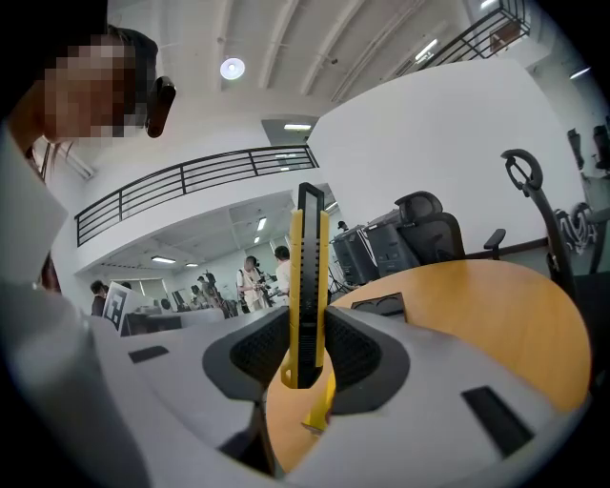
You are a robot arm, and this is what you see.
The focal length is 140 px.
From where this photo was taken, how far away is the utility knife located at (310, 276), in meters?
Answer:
about 0.106 m
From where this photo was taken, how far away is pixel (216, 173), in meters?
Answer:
about 2.748 m
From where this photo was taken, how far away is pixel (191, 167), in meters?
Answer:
about 2.516 m
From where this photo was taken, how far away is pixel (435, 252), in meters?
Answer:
about 0.758 m
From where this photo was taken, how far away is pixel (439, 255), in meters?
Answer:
about 0.737 m
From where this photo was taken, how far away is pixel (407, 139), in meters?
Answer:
about 1.590 m
